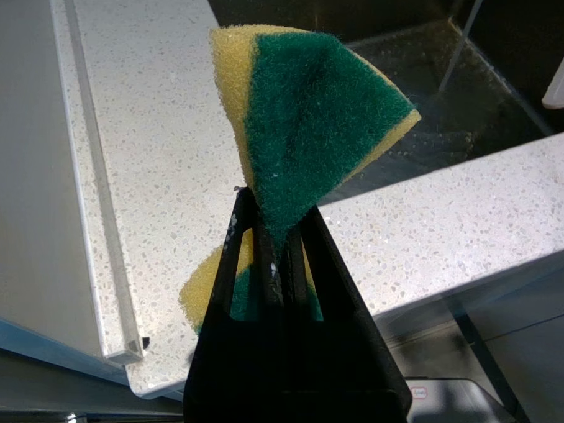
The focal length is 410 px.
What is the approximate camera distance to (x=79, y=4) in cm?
45.0

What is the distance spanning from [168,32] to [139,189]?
0.674 feet

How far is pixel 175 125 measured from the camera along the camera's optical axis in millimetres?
388

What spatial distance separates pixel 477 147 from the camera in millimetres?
676

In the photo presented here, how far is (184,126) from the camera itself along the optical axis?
0.389 m

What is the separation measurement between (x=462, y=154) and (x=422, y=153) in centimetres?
6.4

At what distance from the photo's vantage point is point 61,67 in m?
0.347

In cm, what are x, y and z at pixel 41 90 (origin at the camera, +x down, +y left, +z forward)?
(-8.8, 17.6, 27.4)

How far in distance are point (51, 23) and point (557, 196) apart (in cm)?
49.2

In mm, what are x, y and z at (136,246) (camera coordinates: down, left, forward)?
(30, 124, 328)

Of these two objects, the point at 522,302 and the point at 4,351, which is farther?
the point at 522,302

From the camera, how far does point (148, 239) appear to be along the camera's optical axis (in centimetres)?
33.2

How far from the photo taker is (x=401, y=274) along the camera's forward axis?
334 mm

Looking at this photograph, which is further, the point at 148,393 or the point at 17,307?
the point at 148,393

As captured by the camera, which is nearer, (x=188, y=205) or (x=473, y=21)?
(x=188, y=205)

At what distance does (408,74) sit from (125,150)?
1.822 feet

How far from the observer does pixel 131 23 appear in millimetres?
446

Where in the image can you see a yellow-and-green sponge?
(311,108)
